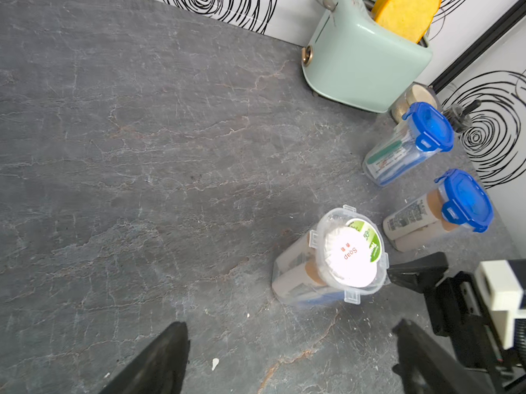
Question: Is the container at (454, 207) positioned to the left or right of the gripper in this frame?
Answer: right

Question: Along the approach direction, how far is the container at (454, 207) past the fingertips?
Answer: roughly 23.9cm

